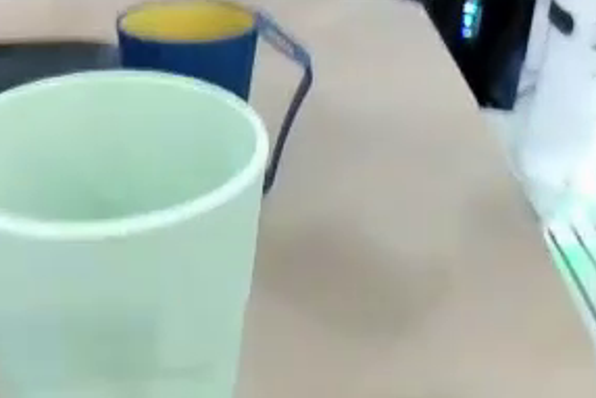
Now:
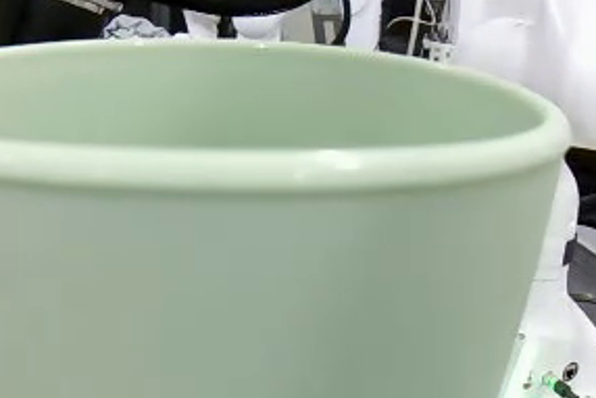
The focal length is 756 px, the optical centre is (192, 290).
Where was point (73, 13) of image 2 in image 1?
out of view
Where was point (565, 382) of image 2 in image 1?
out of view
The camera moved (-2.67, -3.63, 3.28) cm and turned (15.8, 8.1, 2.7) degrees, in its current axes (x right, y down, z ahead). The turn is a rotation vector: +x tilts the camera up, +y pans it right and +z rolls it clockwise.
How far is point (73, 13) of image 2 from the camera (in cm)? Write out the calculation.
Match in image 1: out of view, so can't triangulate
Depth by eye ≈ 50.6 cm
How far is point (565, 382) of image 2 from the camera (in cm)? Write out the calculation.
Match in image 1: out of view, so can't triangulate
Depth by eye ≈ 72.1 cm
